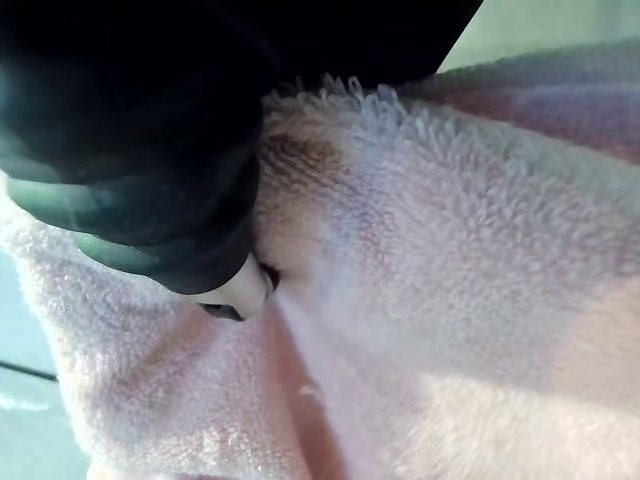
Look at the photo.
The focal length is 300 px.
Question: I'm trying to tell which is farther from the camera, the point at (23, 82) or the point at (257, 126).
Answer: the point at (257, 126)

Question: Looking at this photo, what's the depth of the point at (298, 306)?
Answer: 10.7 cm

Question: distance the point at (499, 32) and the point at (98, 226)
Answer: 14.2 cm

